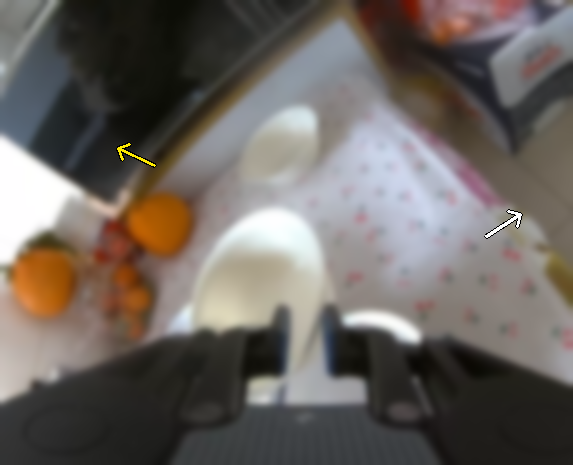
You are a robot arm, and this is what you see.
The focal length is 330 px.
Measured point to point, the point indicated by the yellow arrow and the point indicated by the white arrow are 47 cm apart.
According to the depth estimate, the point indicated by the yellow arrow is 41 cm from the camera.
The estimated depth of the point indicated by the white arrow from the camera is 23 cm.
